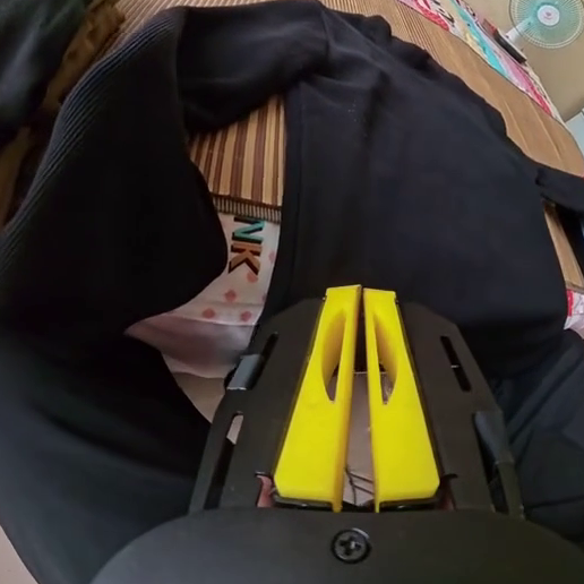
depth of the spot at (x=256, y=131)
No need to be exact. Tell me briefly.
The spot at (x=256, y=131) appears at a camera distance of 0.27m.

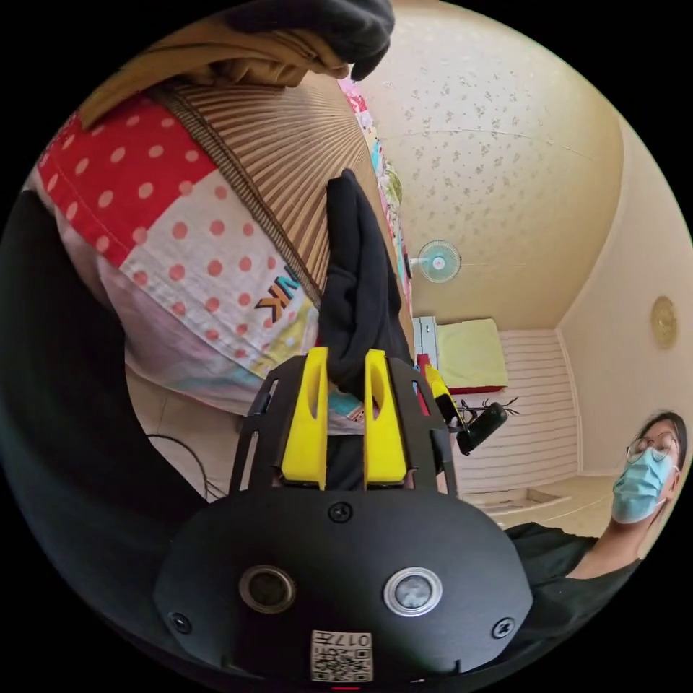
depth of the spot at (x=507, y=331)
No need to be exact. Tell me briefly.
The spot at (x=507, y=331) appears at a camera distance of 2.64m.

